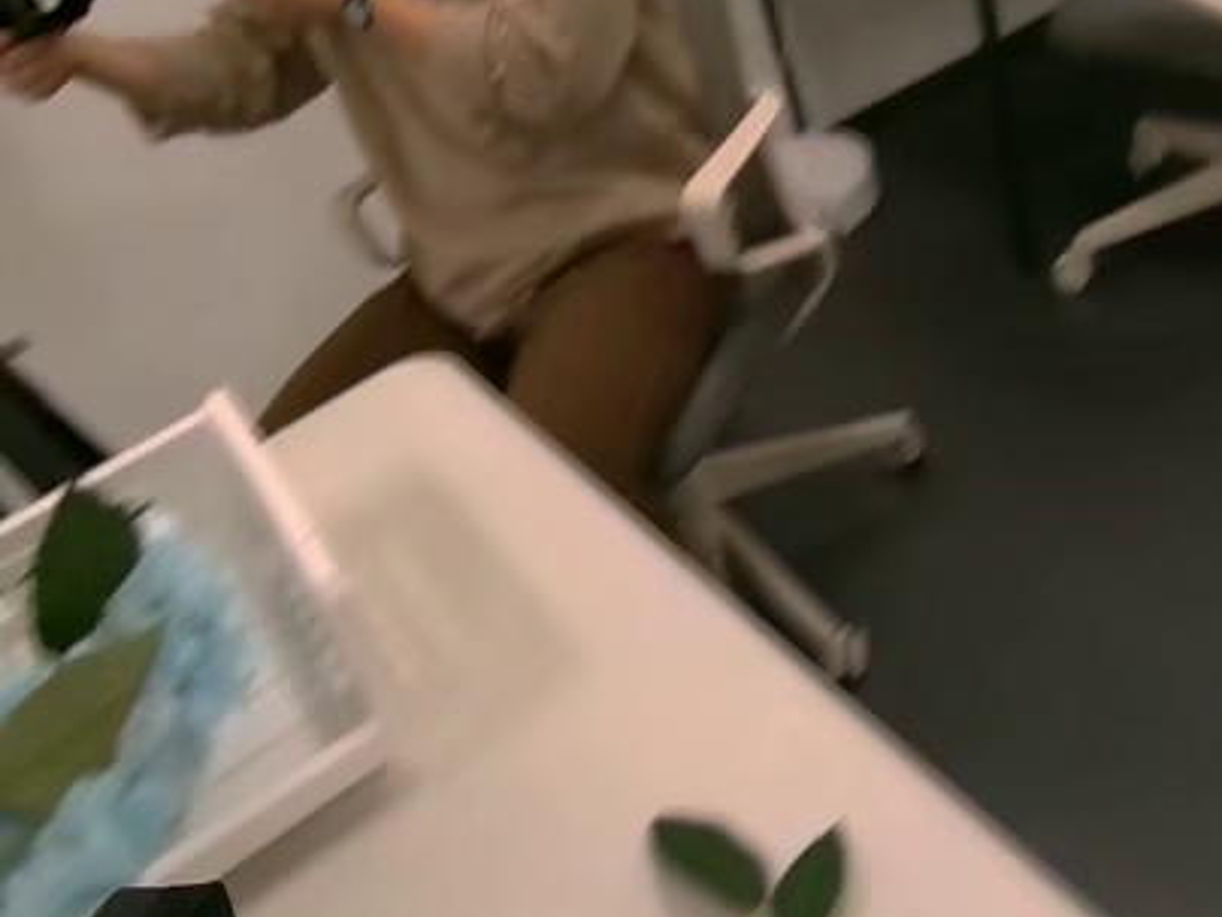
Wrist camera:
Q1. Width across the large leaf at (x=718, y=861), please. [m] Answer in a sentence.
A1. The span of the large leaf at (x=718, y=861) from edge to edge is 0.027 meters.

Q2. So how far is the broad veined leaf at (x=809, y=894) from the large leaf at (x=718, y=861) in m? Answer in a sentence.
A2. The distance from the broad veined leaf at (x=809, y=894) to the large leaf at (x=718, y=861) is 0.046 meters.

